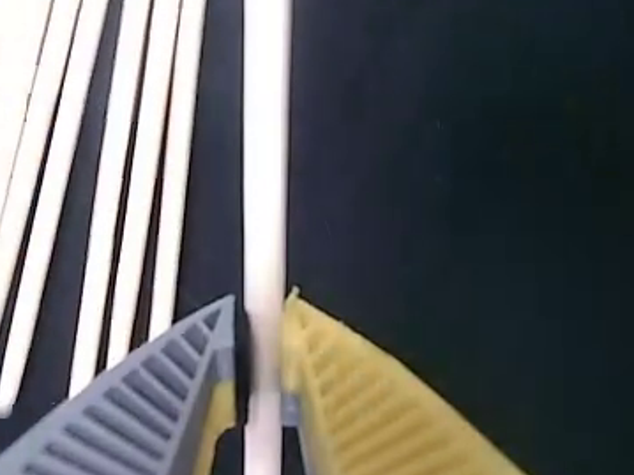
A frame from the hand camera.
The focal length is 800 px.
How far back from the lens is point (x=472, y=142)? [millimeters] 199 mm
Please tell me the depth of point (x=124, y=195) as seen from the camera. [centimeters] 19.7 cm
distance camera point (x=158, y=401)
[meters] 0.105 m
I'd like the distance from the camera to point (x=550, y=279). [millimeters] 211 mm
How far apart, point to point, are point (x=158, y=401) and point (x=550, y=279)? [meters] 0.134 m
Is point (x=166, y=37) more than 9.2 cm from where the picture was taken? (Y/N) Y
